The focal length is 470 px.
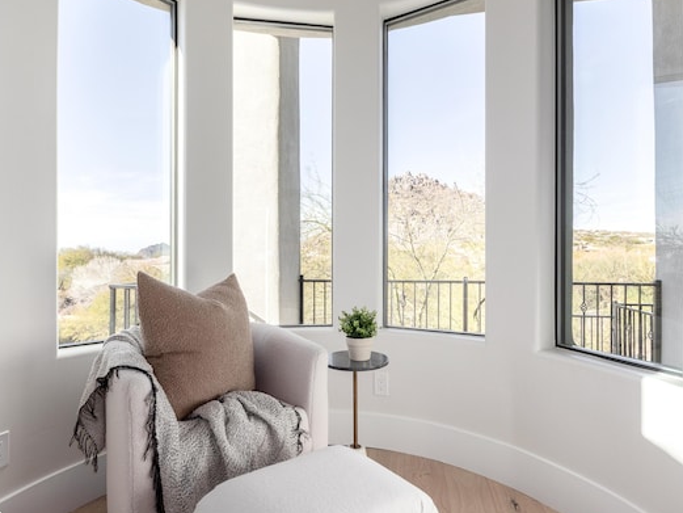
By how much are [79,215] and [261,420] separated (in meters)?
1.29

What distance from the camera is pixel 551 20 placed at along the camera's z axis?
84.5 inches

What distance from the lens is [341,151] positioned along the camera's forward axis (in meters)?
2.65

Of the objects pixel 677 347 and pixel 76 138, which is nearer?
pixel 677 347

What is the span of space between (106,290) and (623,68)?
2446 millimetres

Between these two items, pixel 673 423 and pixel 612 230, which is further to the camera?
pixel 612 230

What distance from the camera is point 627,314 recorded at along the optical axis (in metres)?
1.89

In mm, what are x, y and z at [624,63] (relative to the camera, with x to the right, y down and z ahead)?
(1118, -761, 1896)

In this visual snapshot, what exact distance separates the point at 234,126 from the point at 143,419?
1758mm

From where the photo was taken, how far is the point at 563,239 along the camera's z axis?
2138 millimetres

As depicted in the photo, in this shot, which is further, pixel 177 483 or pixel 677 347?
pixel 677 347

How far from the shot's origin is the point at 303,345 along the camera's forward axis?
1.83 m

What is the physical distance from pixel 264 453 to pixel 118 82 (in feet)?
6.15

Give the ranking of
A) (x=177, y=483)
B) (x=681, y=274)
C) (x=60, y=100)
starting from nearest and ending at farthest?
1. (x=177, y=483)
2. (x=681, y=274)
3. (x=60, y=100)

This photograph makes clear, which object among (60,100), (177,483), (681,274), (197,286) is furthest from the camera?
(197,286)

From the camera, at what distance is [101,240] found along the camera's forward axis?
2.20 metres

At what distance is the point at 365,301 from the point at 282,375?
894 millimetres

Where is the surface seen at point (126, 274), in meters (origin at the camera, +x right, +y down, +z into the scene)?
(-1.08, 0.09, 2.31)

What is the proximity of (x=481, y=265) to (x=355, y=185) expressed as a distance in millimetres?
807

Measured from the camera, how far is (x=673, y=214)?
5.62 ft

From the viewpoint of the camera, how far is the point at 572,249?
211cm

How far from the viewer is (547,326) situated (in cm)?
213

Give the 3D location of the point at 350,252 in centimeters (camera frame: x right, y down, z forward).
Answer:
(5, -2, 263)
